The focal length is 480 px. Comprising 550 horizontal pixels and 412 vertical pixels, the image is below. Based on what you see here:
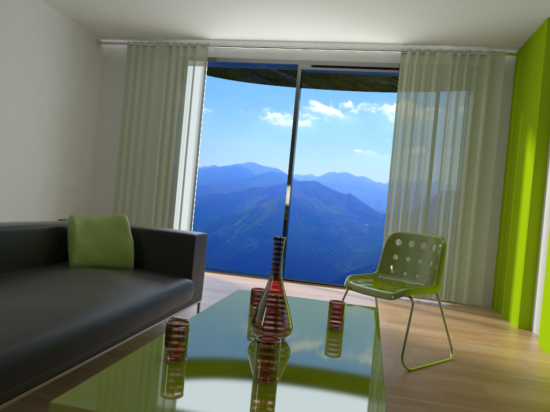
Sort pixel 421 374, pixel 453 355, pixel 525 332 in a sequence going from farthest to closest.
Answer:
pixel 525 332 > pixel 453 355 > pixel 421 374

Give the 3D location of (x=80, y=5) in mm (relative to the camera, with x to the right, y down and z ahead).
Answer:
(-1917, -1981, 4691)

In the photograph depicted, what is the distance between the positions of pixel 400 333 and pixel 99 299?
7.30ft

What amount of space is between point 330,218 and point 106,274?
9.04 m

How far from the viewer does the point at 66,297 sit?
6.99ft

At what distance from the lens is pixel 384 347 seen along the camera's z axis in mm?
3101

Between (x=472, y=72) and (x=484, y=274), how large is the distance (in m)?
2.09

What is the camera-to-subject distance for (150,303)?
7.95ft

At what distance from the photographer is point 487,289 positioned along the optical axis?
4.91m

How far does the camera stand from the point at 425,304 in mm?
4703

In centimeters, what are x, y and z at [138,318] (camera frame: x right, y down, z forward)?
(-66, 54, 228)

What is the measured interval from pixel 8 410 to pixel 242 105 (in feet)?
33.3

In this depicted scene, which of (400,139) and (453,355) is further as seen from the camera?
(400,139)

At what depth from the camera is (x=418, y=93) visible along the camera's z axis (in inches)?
196

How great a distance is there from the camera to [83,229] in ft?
9.65

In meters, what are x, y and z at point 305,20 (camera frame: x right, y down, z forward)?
(0.29, -1.78, 4.54)

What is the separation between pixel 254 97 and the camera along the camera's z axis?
11.5m

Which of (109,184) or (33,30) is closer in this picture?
(33,30)

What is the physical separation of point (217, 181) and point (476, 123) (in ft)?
24.1

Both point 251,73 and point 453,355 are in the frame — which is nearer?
point 453,355

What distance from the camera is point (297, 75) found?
5.35 meters

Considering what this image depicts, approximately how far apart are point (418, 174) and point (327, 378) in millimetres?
3802

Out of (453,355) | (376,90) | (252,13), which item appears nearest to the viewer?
(453,355)
